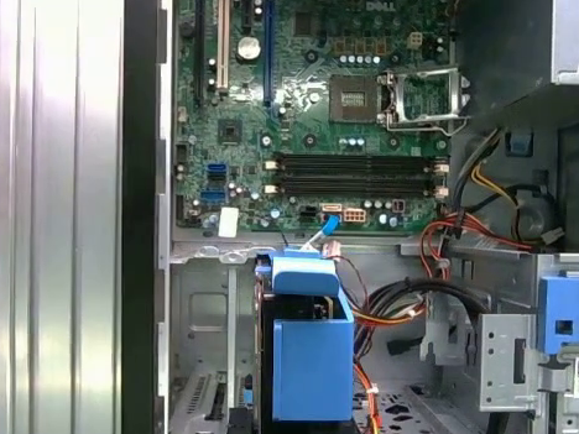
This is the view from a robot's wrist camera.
1. Compute the depth of the disk at <312, 354> in camera coordinates.
a. 68.2 centimeters b. 12.0 centimeters c. 21.4 centimeters d. 38.2 centimeters
b
2. Compute the depth of pixel <418, 409> in camera coordinates.
a. 72.7 centimeters b. 22.2 centimeters c. 40.2 centimeters
c
3. Compute the depth of pixel <394, 402> in camera coordinates.
a. 42.2 centimeters b. 86.5 centimeters
a
4. Compute the depth of pixel <370, 179> in camera coordinates.
a. 43.7 centimeters b. 83.7 centimeters
a
5. Compute the depth of pixel <255, 205> in camera coordinates.
a. 23.3 centimeters b. 43.4 centimeters
b
6. Compute the depth of pixel <418, 73> in camera coordinates.
a. 43.4 centimeters b. 113.2 centimeters c. 70.1 centimeters
a
7. Work out how far the disk at <312, 354> is from pixel <418, 73>.
a. 36.7 centimeters b. 323.4 centimeters c. 156.6 centimeters d. 75.9 centimeters
a
